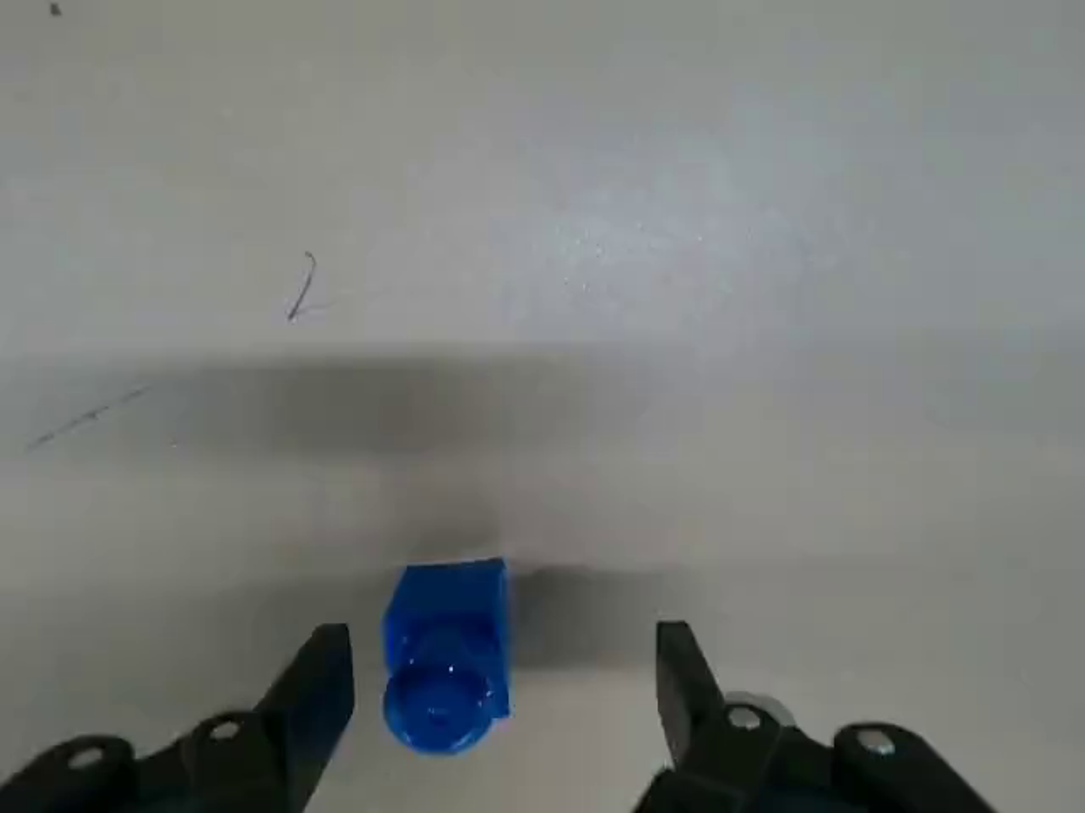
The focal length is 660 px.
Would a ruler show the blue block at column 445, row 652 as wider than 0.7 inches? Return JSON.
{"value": true}

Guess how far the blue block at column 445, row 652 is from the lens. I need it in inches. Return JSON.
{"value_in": 6}

